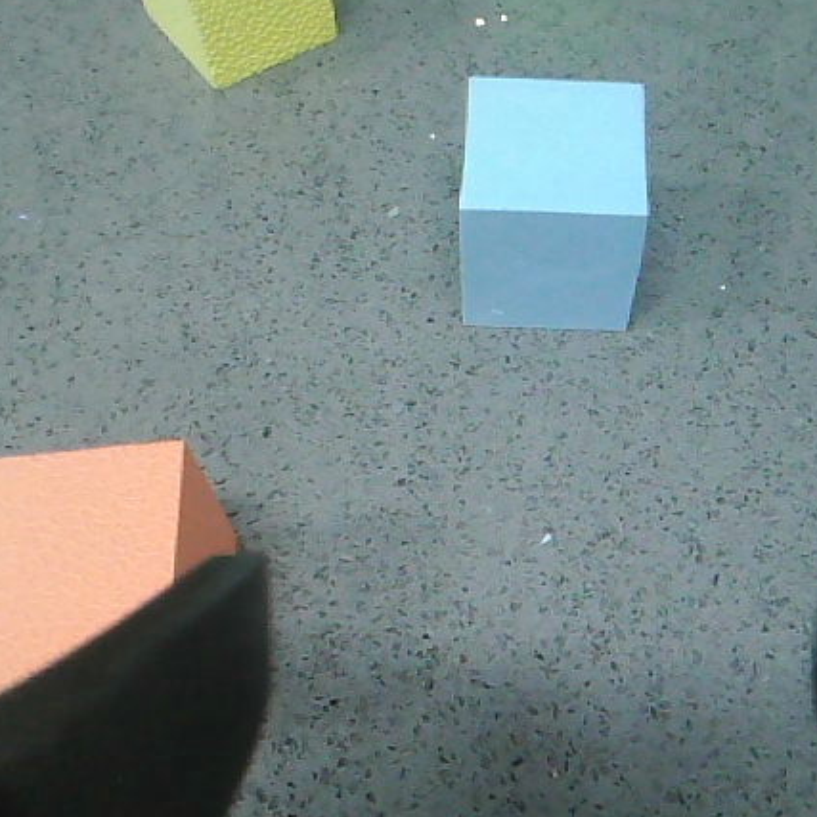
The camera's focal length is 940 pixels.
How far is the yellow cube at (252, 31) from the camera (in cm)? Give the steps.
Actual size ≈ 7.1 cm
Edge pixels: (163, 31), (335, 31)
Size in pixels = 335 − 163 = 172 px
Depth = focal length × actual size / size in pixels = 940 × 7.1 / 172 = 38.8 cm
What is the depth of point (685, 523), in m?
0.299
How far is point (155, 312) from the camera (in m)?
0.333
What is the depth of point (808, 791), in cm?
25.8
